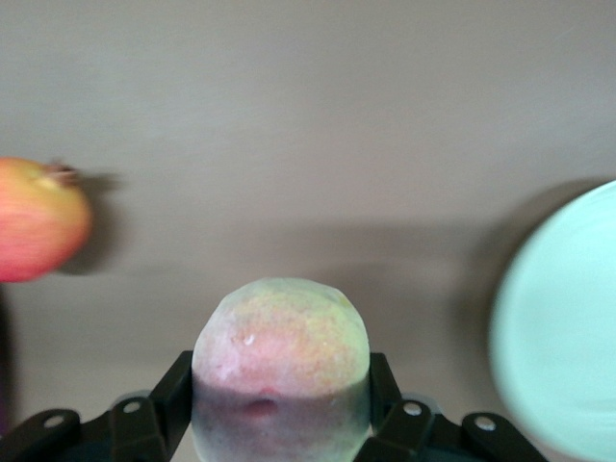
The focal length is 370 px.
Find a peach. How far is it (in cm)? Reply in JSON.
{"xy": [280, 361], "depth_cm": 12.5}
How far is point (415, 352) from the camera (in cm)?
29.8
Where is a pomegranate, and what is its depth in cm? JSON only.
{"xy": [38, 231], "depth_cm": 22.4}
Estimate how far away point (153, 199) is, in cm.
27.8
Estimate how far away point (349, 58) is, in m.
0.267
